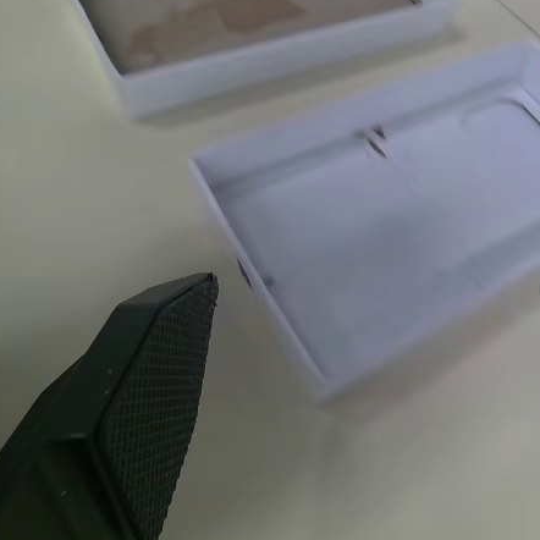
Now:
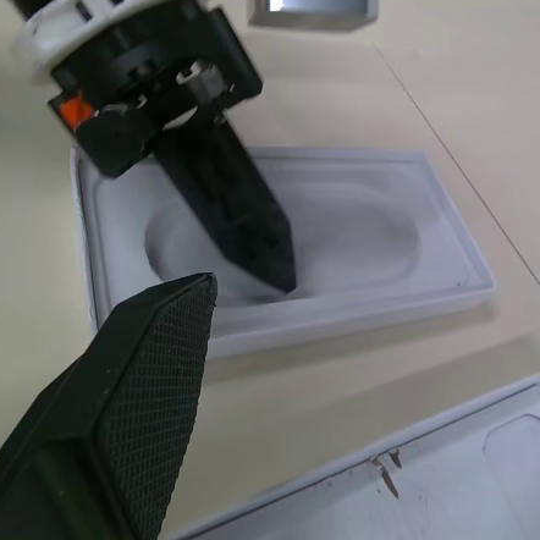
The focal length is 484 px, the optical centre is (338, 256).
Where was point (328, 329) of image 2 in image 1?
[308, 56]
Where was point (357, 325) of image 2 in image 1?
[334, 52]
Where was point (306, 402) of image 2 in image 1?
[296, 105]
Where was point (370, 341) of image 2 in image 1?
[348, 62]
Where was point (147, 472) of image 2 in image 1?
on the gripper
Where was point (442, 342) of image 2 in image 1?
[416, 57]
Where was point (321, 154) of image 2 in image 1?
out of view
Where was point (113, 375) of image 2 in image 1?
on the gripper
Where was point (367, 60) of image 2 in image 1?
out of view
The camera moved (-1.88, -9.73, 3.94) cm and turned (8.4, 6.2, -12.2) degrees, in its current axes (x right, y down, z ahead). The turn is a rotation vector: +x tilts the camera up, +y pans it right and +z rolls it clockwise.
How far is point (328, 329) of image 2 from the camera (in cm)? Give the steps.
Same point in image 1: (308, 56)
Lens distortion: small
With the camera's turn undone = (308, 56) rotated by (-8.4, -6.2, 12.2) degrees = (292, 126)
Disparity in y = 126 - 329 = -203 px
Pixels from centre = 126 - 256 = -130 px
Depth = (focal length * move down - pixels from centre * move ahead) / disparity = (484 * (-9.73) - (-130) * 3.94) / (-203) = (-4709.32 - (-512.2)) / (-203) = -4197.12 / (-203) = 20.7 cm
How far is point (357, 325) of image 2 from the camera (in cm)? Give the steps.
Same point in image 1: (334, 52)
Lens distortion: small
With the camera's turn undone = (334, 52) rotated by (-8.4, -6.2, 12.2) degrees = (317, 129)
Disparity in y = 129 - 325 = -196 px
Pixels from centre = 129 - 256 = -127 px
Depth = (focal length * move down - pixels from centre * move ahead) / disparity = (484 * (-9.73) - (-127) * 3.94) / (-196) = (-4709.32 - (-500.38)) / (-196) = -4208.94 / (-196) = 21.5 cm
